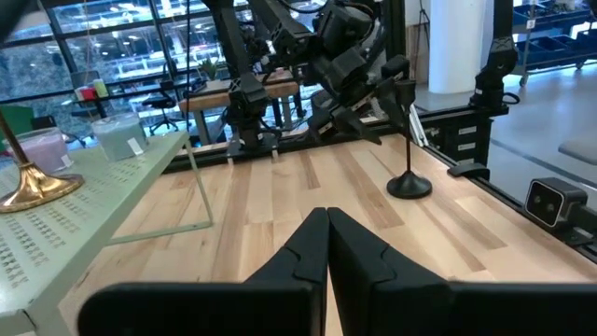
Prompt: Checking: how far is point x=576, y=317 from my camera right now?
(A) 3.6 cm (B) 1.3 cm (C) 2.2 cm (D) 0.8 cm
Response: A

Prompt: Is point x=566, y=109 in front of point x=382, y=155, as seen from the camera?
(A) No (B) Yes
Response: A

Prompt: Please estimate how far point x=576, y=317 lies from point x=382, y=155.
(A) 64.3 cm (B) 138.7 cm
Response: A

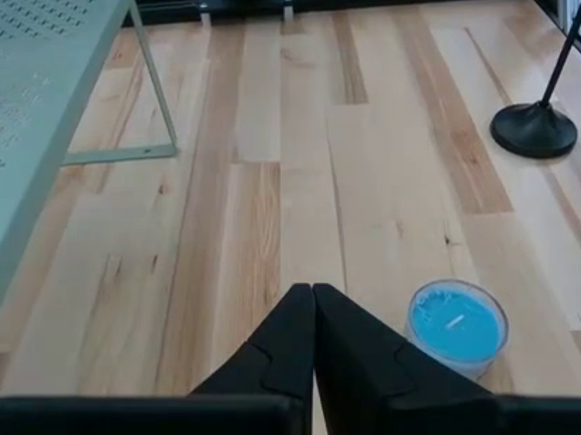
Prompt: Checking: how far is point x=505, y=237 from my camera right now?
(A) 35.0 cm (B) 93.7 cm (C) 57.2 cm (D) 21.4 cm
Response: A

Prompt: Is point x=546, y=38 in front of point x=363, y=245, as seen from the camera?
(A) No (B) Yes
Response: A

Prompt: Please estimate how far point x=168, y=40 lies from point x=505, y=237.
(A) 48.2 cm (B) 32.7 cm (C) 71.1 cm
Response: A

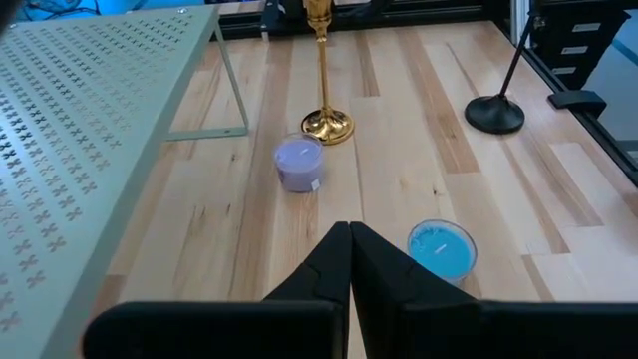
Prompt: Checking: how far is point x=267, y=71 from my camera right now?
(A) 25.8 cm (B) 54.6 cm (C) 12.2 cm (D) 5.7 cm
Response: B

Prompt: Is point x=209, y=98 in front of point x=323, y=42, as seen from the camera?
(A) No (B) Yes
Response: A

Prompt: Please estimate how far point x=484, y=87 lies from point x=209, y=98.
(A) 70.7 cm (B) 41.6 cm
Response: B

